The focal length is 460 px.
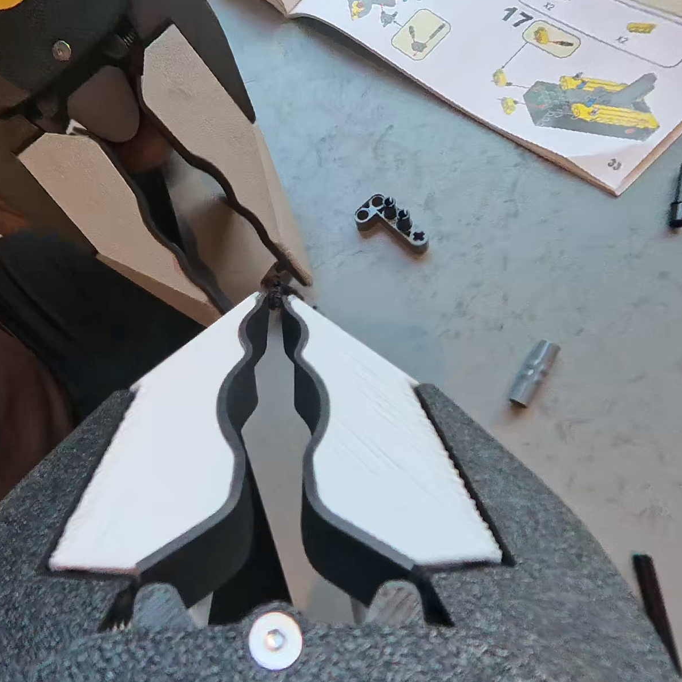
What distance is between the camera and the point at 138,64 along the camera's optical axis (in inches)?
6.07

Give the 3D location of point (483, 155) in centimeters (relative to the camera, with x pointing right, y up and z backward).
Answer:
(5.6, 7.6, -20.0)

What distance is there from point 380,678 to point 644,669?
32 mm

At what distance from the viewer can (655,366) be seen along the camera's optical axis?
0.547ft

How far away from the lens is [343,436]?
8.6 cm

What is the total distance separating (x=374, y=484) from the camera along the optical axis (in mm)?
77

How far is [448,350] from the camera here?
180mm

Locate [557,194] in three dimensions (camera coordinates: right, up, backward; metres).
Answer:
(0.080, 0.056, -0.190)

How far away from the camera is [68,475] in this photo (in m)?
0.07

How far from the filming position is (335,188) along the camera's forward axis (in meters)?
0.21

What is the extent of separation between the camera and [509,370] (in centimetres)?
17.5

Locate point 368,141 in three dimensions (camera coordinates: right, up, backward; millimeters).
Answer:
(10, 91, -213)

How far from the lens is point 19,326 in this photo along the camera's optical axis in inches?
13.64

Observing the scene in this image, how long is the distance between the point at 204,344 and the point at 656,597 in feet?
0.48
